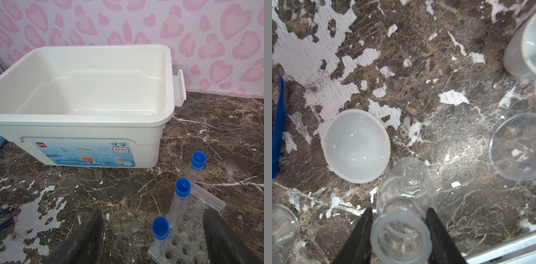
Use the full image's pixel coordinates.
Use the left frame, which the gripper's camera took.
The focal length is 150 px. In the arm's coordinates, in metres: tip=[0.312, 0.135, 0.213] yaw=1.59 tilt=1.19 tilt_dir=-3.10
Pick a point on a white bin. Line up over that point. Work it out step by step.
White bin: pixel (90, 135)
Going straight down, the gripper lands at: (152, 231)
Offset right in the picture: about -0.100 m
Offset up in the picture: about 0.130 m
Picture right, in the arm's axes = (cos(yaw), sin(yaw)) = (cos(1.59), sin(1.59)) = (-0.019, 1.000)
Picture up, in the arm's axes = (-sin(yaw), cos(yaw)) = (-1.000, -0.019)
Move = offset right * picture right + offset up * picture up = -0.100 * (-0.019, 1.000) + 0.130 * (-1.000, -0.019) = (-0.128, -0.102) m
Goal = tip + move = (0.312, 0.135) + (-0.128, -0.102) = (0.184, 0.033) m
Distance to move = sqrt((-0.128)^2 + (-0.102)^2) = 0.164 m
Lined up before the move (within 0.02 m)? 0.164 >= 0.02, so no
